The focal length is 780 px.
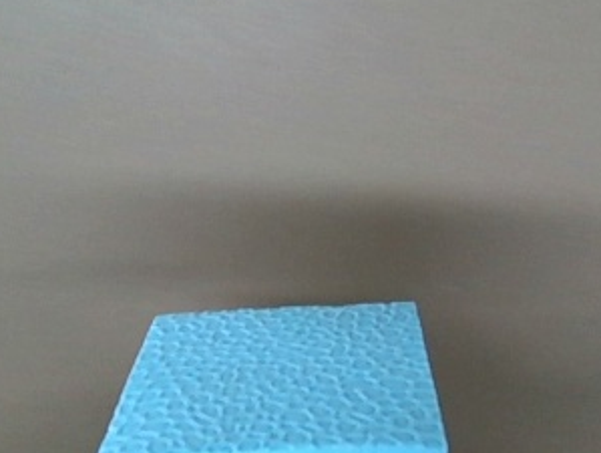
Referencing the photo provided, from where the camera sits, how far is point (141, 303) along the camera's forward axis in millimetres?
261

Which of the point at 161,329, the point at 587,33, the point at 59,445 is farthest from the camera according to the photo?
the point at 59,445

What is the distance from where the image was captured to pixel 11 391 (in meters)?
0.267

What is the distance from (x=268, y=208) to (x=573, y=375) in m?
0.118

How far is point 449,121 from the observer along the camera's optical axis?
0.815 feet

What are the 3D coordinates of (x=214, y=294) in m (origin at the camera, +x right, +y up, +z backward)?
(-0.028, -0.023, -0.261)

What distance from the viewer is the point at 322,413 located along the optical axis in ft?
0.495

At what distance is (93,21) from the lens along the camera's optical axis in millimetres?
245

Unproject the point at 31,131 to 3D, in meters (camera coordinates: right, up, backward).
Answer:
(-0.086, 0.030, -0.251)

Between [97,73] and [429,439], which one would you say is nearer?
[429,439]

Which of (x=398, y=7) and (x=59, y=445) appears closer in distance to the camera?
(x=398, y=7)

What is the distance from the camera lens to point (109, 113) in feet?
0.822

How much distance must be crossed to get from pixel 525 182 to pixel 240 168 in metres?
0.093

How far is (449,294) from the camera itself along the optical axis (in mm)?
258

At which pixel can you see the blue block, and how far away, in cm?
(278, 403), 15.5 cm

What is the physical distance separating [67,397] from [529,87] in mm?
184

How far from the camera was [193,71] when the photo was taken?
0.814 feet
